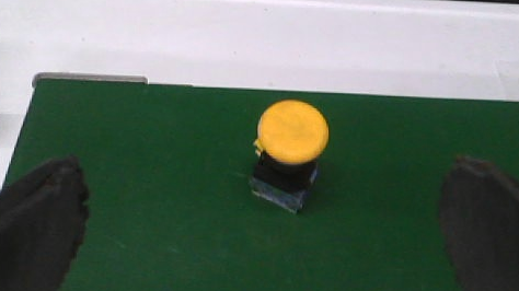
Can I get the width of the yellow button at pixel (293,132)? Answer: 3.8 cm
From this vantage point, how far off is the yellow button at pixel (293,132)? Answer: 28.6 cm
